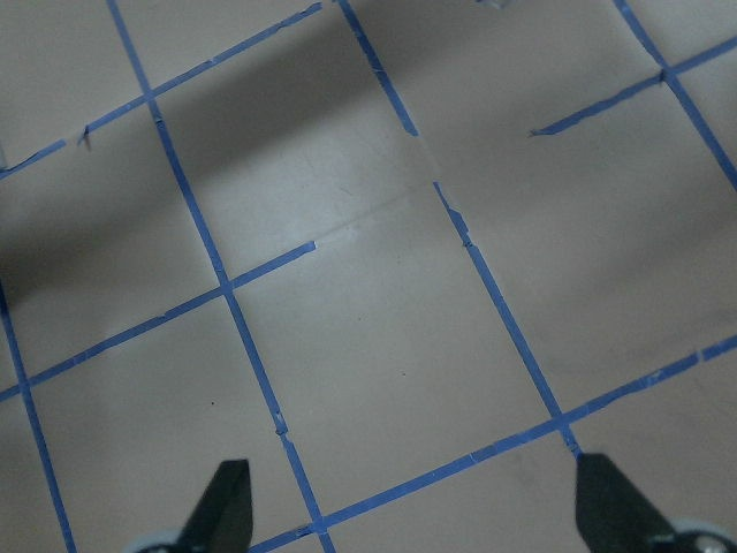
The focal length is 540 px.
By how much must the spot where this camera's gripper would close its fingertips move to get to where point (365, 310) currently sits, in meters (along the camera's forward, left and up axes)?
(0.358, 0.017, 0.025)

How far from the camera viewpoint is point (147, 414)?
1.772ft

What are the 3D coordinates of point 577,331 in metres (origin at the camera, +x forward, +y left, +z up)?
(0.483, -0.186, -0.049)

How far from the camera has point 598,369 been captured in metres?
0.475

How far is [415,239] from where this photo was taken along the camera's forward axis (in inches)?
20.50

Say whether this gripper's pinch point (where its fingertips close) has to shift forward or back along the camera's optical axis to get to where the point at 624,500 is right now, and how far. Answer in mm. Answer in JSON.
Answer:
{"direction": "back", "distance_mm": 42}

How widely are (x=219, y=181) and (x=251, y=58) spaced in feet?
0.462

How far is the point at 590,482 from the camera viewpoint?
13.5 centimetres

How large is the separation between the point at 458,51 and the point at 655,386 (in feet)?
1.209

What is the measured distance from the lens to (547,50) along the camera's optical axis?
1.727 ft

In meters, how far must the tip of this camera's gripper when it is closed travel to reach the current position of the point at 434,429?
0.345

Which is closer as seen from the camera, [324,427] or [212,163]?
[324,427]

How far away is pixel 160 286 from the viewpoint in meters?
0.559

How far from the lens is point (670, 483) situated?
45.2cm

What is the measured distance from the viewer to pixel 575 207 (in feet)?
1.639

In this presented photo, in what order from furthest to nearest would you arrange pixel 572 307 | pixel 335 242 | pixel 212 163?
pixel 212 163 > pixel 335 242 > pixel 572 307

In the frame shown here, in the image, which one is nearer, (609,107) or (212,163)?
(609,107)

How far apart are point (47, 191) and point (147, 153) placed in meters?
0.126

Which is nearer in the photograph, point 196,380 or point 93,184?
point 196,380

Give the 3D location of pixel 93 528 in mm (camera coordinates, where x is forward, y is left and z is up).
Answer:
(531, 276, -251)

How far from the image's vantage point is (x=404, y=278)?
0.517 meters

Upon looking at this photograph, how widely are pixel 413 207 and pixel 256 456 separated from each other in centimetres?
28.5

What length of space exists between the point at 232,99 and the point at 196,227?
0.144m

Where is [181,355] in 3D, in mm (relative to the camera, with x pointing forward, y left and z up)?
(543, 192, -80)

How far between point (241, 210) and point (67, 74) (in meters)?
0.281

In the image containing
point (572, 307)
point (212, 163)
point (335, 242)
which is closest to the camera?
point (572, 307)

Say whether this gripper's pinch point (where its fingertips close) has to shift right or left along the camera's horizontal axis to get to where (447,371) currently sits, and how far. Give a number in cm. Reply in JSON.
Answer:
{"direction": "right", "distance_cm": 5.9}
